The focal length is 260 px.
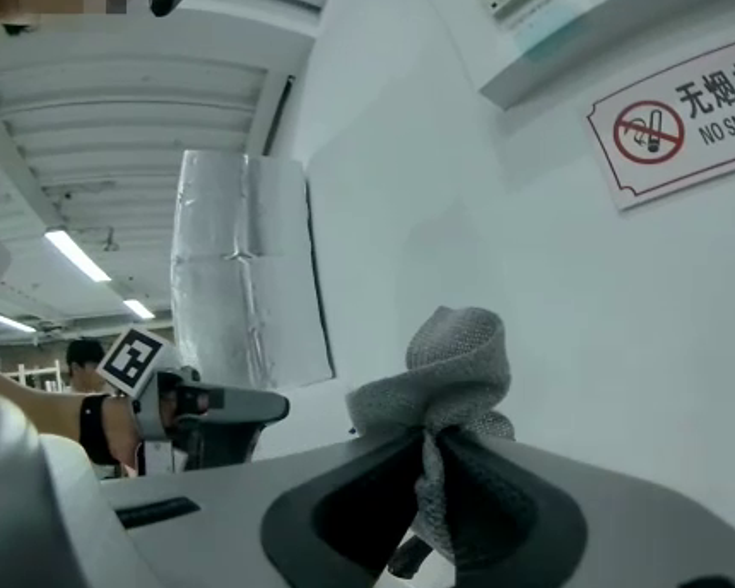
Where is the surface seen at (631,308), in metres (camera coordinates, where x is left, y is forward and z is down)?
(-0.220, 0.144, 0.013)

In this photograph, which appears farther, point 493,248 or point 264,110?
point 264,110

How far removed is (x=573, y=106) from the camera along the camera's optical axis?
170 mm

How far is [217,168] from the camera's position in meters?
0.674

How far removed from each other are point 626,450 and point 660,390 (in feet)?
0.227

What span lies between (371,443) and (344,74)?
2.842 ft

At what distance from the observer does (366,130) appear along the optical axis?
50.9cm

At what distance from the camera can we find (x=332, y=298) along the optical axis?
0.667m

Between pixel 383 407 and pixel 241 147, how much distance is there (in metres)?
2.318

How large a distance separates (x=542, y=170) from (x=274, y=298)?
2.111ft

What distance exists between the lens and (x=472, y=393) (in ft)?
0.297

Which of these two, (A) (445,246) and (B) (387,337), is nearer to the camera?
(A) (445,246)

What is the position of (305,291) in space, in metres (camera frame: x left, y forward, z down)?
(0.172, 0.721, -0.007)

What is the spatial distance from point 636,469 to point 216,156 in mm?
1041

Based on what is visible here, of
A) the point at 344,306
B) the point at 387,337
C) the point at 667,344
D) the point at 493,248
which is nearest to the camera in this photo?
the point at 667,344

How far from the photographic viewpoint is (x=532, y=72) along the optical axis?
184 millimetres

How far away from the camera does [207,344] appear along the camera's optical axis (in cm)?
57.8

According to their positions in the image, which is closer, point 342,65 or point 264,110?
point 342,65

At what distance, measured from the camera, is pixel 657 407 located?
118 millimetres

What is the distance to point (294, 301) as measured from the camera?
2.295ft

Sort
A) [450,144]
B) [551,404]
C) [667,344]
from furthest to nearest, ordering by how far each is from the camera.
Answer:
[450,144]
[551,404]
[667,344]

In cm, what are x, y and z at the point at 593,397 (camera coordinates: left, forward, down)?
(-20.8, 17.1, 10.2)

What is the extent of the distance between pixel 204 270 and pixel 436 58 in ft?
2.164
